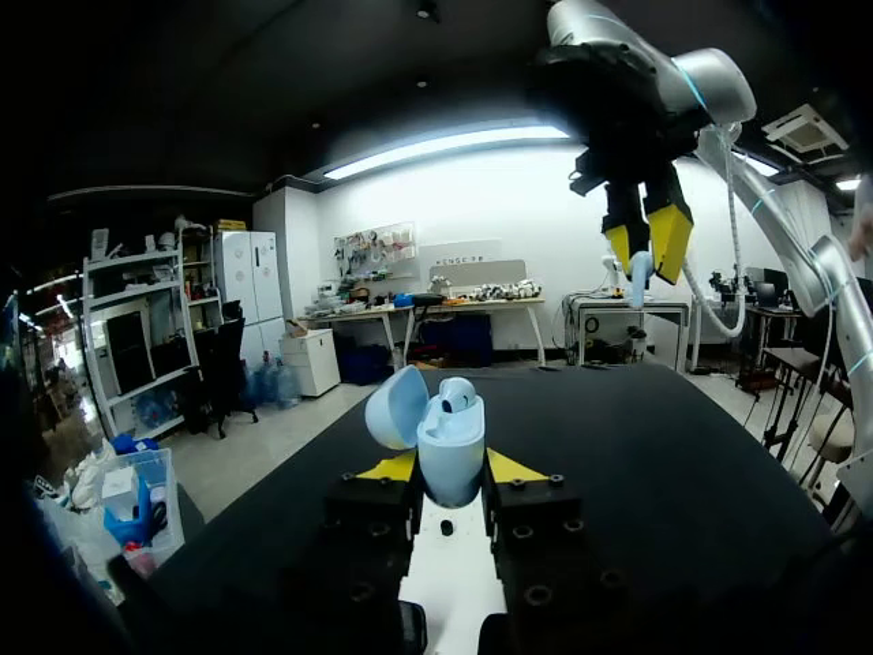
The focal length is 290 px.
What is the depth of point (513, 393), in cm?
54.2
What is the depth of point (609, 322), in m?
2.617
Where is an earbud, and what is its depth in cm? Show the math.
Pixel: (456, 389)
Endpoints: (439, 395), (475, 395)
Apparent size = 475 - 439 = 36 px
Real size ≈ 1.5 cm
Distance = focal length · real size / apparent size = 290 · 1.5 / 36 = 12.1 cm
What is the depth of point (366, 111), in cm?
244.4
